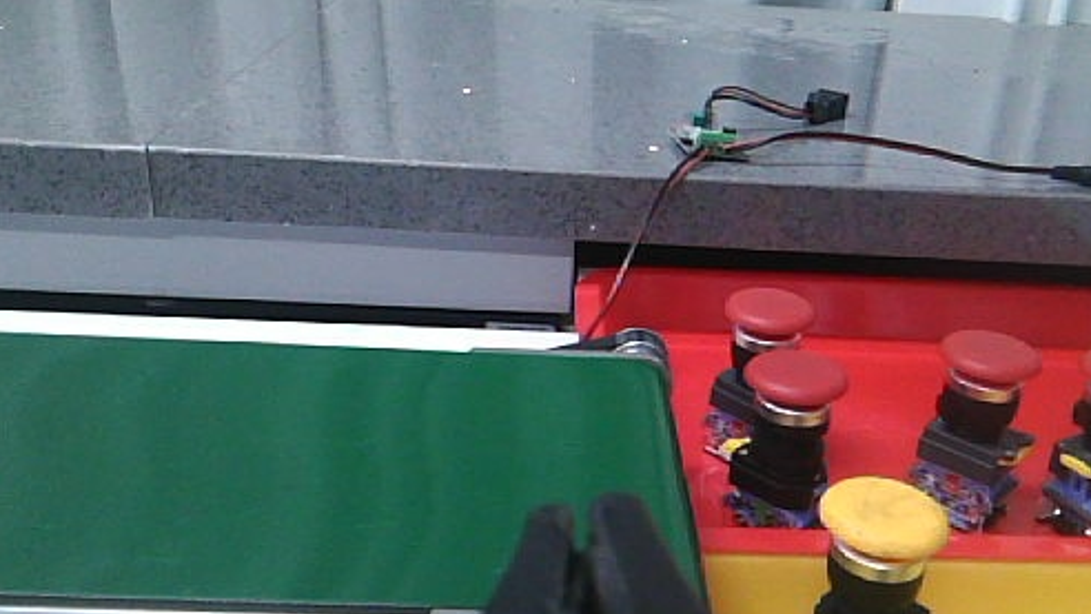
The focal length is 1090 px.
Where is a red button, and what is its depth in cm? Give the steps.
Pixel: (794, 380)
Opposite edges: (748, 380), (845, 380)
Span in the image = 845 - 748 = 97 px
True span: about 3.6 cm
Distance = focal length * true span / span in the image = 1090 * 3.6 / 97 = 40.5 cm
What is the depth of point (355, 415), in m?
0.379
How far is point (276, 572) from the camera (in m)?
0.299
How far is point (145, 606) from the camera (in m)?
0.286
